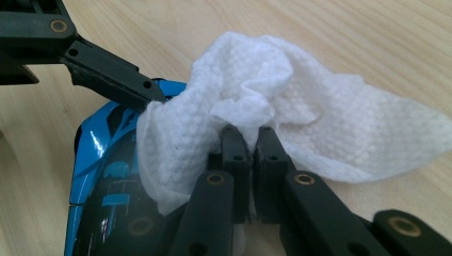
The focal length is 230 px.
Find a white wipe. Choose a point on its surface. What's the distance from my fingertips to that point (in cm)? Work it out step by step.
Where the fingertips would meet: pixel (244, 141), depth ≈ 11.2 cm
White wipe: pixel (359, 134), depth ≈ 8.8 cm
Forward = object depth - fingertip depth = 8.8 - 11.2 = -2.4 cm
Right of the fingertips ≈ 4.2 cm
Down from the fingertips ≈ -0.4 cm
Total distance = sqrt(forward^2 + right^2 + down^2) = sqrt((-2.4)^2 + 4.2^2 + (-0.4)^2) = 4.9 cm
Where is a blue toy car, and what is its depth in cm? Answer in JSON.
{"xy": [103, 193], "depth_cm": 9.0}
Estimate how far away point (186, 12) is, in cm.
15.5
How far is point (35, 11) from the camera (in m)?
0.085
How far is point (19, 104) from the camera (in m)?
0.161
